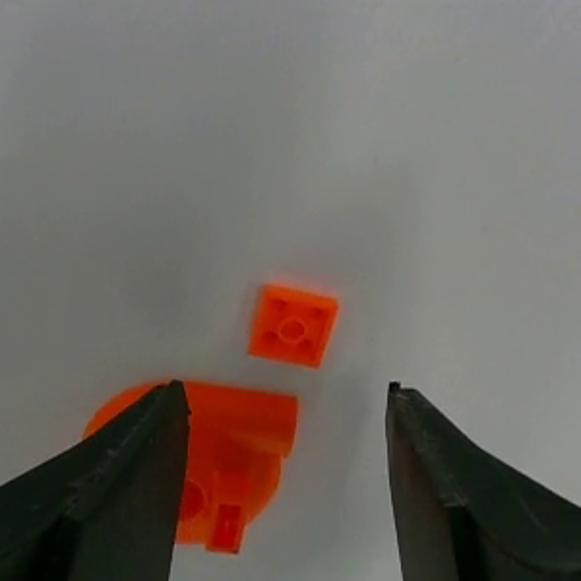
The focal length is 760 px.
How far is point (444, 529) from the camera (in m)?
0.086
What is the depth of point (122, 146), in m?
0.145
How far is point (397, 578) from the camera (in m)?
0.201
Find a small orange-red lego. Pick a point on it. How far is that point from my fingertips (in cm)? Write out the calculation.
Where the fingertips would meet: at (284, 407), depth ≈ 14.9 cm
Small orange-red lego: at (293, 326), depth ≈ 16.2 cm
Ahead = object depth - fingertip depth = 16.2 - 14.9 = 1.3 cm
Right of the fingertips ≈ 0.1 cm
Down from the fingertips ≈ -1.6 cm
Total distance = √(ahead² + right² + down²) = √(1.3² + 0.1² + (-1.6)²) = 2.1 cm
